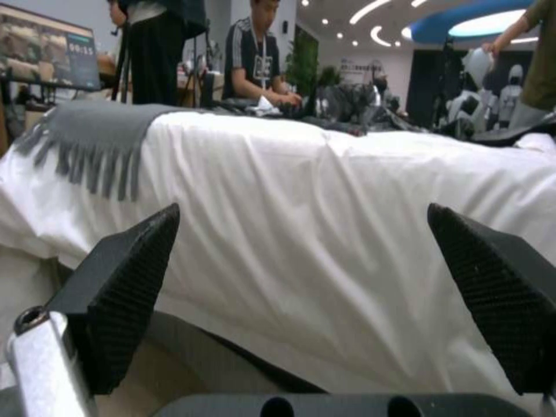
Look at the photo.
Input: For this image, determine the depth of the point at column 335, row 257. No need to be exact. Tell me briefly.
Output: Roughly 391 millimetres from the viewpoint.
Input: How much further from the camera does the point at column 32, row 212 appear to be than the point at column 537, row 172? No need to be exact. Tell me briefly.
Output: Approximately 406 millimetres.
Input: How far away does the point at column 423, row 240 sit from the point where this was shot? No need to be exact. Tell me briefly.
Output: Close to 338 millimetres.
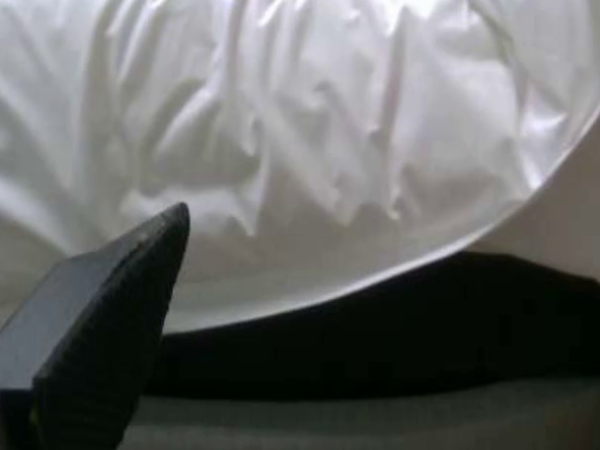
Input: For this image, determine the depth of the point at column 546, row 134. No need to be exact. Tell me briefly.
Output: Roughly 360 millimetres from the viewpoint.
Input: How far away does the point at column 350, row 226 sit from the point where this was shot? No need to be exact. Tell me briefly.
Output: Close to 407 millimetres.
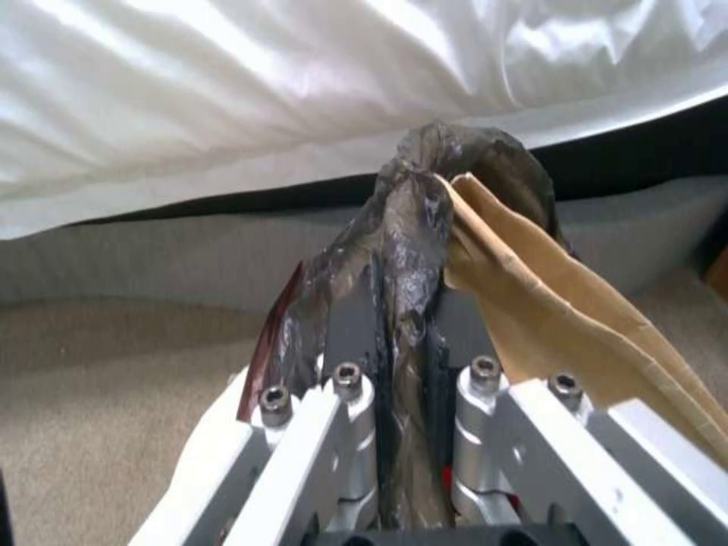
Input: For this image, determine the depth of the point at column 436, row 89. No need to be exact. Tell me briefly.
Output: Roughly 381 millimetres from the viewpoint.
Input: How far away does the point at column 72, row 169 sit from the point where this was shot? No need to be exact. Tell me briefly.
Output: Close to 382 millimetres.
